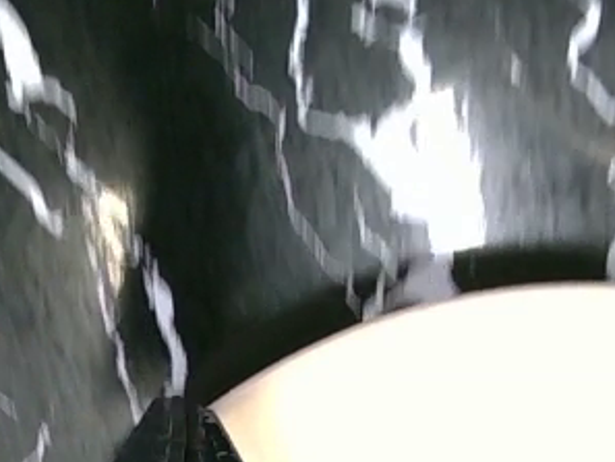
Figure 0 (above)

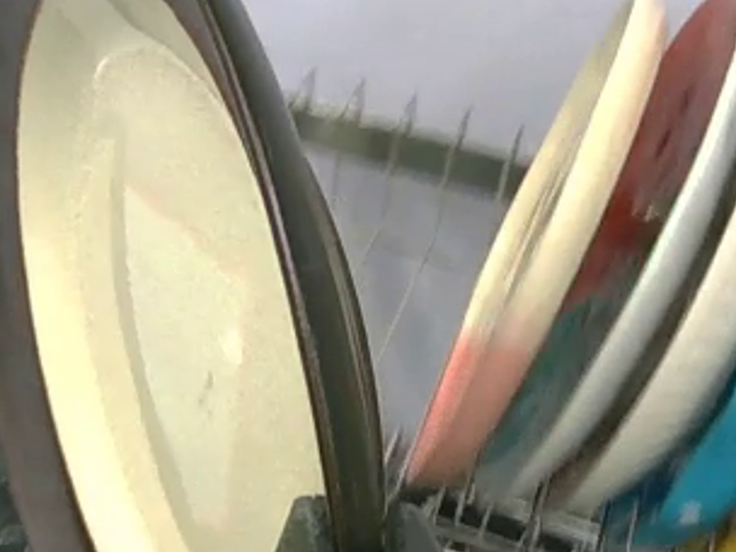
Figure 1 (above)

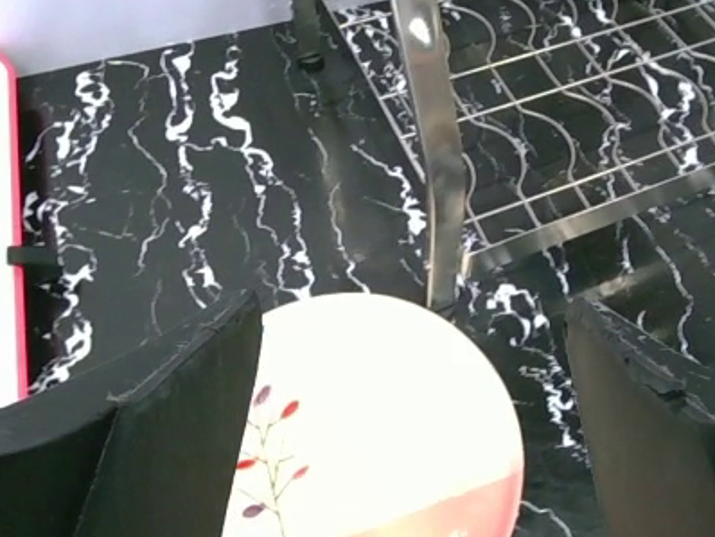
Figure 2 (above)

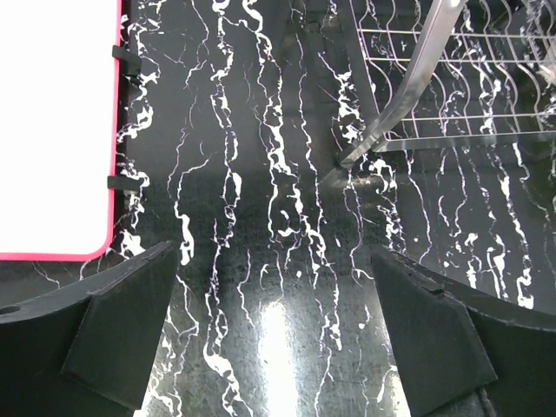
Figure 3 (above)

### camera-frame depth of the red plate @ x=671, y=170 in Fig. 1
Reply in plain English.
About 0.284 meters from the camera.

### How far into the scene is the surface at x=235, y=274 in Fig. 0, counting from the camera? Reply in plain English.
It's roughly 0.156 meters from the lens.

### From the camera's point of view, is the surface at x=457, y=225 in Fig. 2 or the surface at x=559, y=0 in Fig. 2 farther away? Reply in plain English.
Looks like the surface at x=559, y=0 in Fig. 2.

